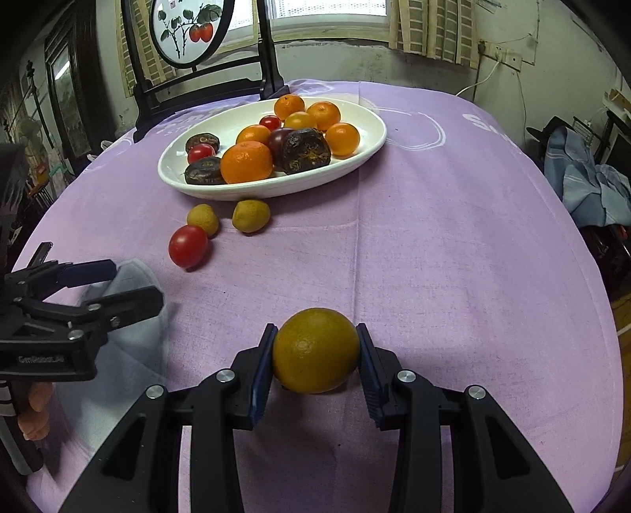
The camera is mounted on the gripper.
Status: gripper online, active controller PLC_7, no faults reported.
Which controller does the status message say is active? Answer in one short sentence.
The active controller is PLC_7.
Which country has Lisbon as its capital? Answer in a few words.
Portugal
Can you tell how far the yellow-brown round fruit at (315, 351) is from the camera? Tell me briefly.
Estimated at 9.1 cm.
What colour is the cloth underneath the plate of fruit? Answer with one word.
Purple
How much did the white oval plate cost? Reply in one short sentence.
The photo can't tell me what the plate cost.
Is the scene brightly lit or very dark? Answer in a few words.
Brightly lit
